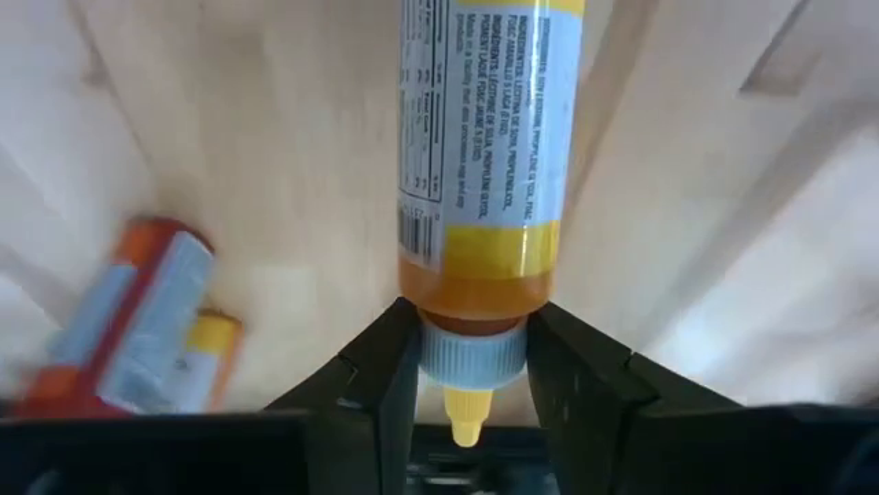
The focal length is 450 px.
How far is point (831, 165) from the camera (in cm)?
14.2
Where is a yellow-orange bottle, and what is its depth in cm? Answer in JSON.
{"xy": [489, 50], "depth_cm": 7.0}
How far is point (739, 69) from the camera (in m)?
0.118
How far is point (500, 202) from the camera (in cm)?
7.7
